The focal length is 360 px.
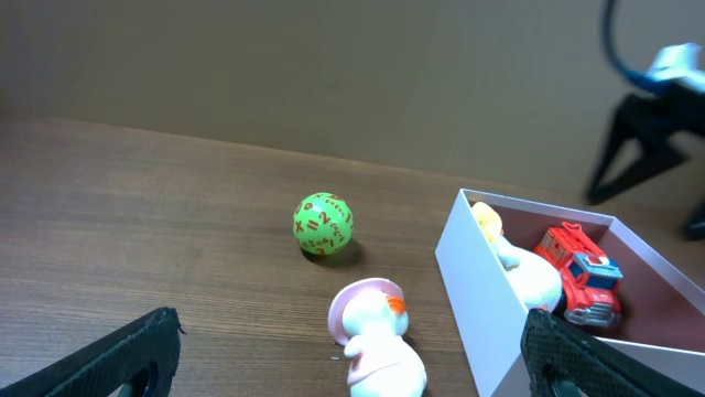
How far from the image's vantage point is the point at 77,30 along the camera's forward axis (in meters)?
0.48

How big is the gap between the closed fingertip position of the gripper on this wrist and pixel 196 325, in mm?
232

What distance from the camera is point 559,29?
0.54 metres

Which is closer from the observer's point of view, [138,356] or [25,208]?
[138,356]

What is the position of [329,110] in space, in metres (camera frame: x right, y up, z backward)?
(-0.039, 0.142, -0.574)

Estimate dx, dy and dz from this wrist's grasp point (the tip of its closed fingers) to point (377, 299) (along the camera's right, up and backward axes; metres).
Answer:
(0.019, -0.045, -0.186)

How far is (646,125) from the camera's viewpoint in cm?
24.2

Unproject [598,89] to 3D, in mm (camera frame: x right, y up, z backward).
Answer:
(412, 184, -597)

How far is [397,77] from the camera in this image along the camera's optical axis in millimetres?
556

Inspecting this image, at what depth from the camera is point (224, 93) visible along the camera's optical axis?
545 mm

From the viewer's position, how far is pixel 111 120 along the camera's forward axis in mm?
550

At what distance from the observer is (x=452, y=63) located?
0.55 meters

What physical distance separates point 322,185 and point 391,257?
0.548ft

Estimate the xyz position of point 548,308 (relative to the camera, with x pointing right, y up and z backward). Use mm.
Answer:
(167, -94, -307)

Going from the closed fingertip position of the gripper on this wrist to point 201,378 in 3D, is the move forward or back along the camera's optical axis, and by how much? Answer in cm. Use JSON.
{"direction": "forward", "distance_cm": 15.0}

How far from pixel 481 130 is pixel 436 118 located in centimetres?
8.7

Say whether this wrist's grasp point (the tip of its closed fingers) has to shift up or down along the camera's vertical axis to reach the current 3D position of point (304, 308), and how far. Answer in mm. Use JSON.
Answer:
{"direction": "down", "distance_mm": 63}

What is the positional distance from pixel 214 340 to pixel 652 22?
0.73 metres

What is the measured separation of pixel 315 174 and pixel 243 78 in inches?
7.06

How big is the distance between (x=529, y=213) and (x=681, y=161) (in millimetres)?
174

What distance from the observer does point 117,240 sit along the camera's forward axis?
342 millimetres

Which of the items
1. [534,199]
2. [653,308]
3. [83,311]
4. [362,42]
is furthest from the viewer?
[534,199]

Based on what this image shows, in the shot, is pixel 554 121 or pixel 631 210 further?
pixel 631 210

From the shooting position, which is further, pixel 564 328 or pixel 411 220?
pixel 411 220

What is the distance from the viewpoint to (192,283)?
31.6 centimetres

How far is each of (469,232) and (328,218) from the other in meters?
0.14

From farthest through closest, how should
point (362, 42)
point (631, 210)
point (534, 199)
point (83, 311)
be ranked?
point (631, 210) > point (534, 199) > point (362, 42) > point (83, 311)
